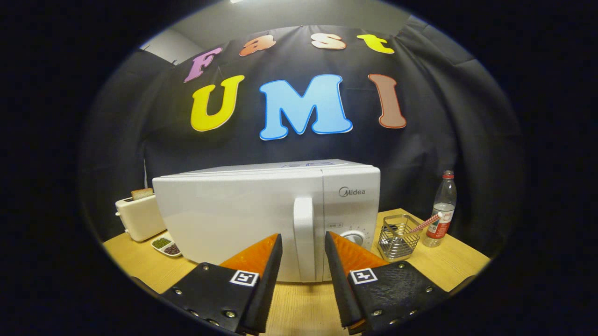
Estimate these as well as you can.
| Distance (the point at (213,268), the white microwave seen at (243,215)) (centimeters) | 11.0 |
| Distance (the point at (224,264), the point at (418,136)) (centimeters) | 72.8 |
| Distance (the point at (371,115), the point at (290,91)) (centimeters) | 32.5 |
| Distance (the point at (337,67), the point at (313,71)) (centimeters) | 10.9 |
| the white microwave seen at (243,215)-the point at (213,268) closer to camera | point at (213,268) |
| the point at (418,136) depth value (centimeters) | 49.2 |
